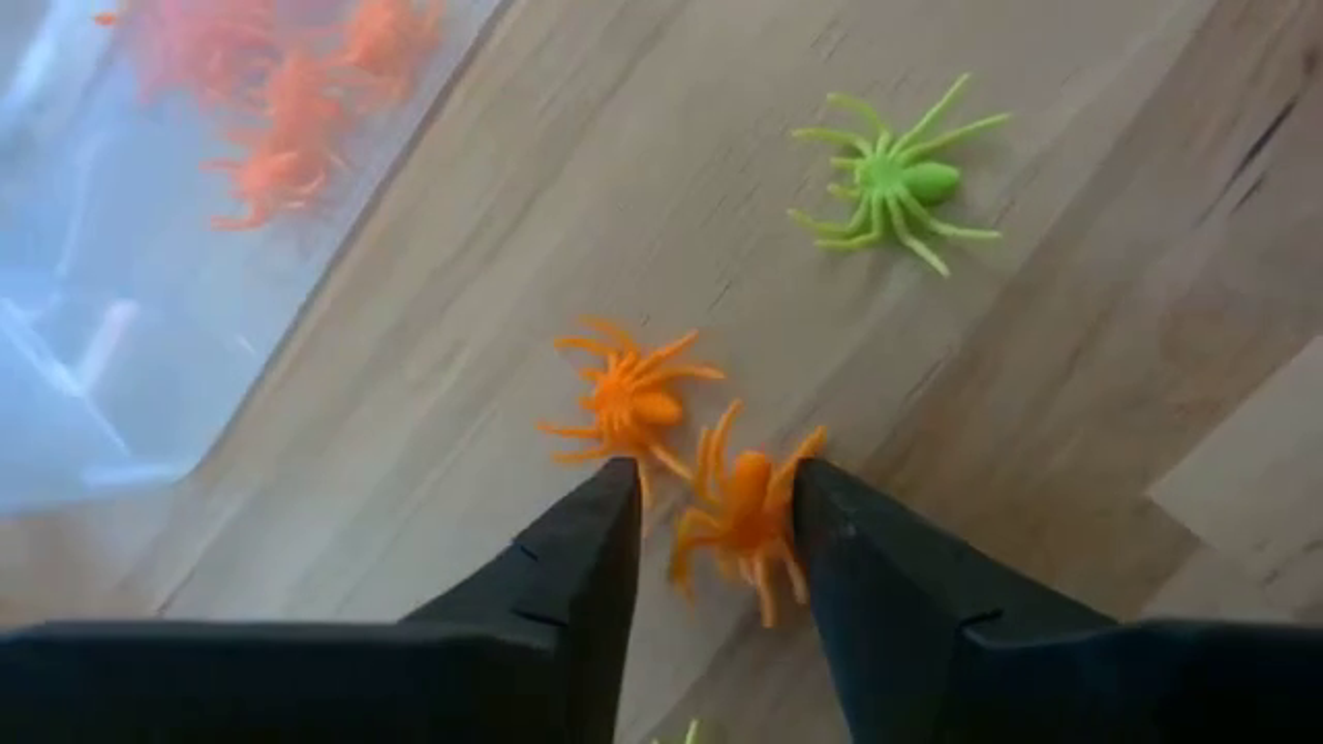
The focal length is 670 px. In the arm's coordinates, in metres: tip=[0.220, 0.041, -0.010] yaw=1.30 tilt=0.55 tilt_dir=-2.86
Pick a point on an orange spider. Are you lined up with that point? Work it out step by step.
Orange spider: pixel (739, 515)
Spot straight below the gripper: (733, 493)
Offset right in the picture ≈ 0.001 m
Offset up in the picture ≈ -0.004 m
Picture right, in the arm's axes = (cos(yaw), sin(yaw)) = (cos(1.30), sin(1.30)) = (0.267, 0.964)
Picture up, in the arm's axes = (-sin(yaw), cos(yaw)) = (-0.964, 0.267)
Move = offset right × picture right + offset up × picture up = 0.001 × (0.267, 0.964) + (-0.004) × (-0.964, 0.267) = (0.004, 0.000) m
Target = tip + move = (0.220, 0.041) + (0.004, 0.000) = (0.224, 0.041) m
Distance to move = √(0.004² + 0.000²) = 0.004 m
Lined up (within 0.02 m)? 0.004 < 0.02, so yes
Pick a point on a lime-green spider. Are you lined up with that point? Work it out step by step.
Lime-green spider: pixel (898, 184)
Spot straight below the gripper: (733, 493)
Offset right in the picture ≈ 0.028 m
Offset up in the picture ≈ 0.049 m
Picture right, in the arm's axes = (cos(yaw), sin(yaw)) = (cos(1.30), sin(1.30)) = (0.267, 0.964)
Picture up, in the arm's axes = (-sin(yaw), cos(yaw)) = (-0.964, 0.267)
Move = offset right × picture right + offset up × picture up = 0.028 × (0.267, 0.964) + 0.049 × (-0.964, 0.267) = (-0.040, 0.040) m
Target = tip + move = (0.220, 0.041) + (-0.040, 0.040) = (0.180, 0.081) m
Distance to move = √((-0.040)² + 0.040²) = 0.057 m
Lined up (within 0.02 m)? 0.057 ≥ 0.02, so no
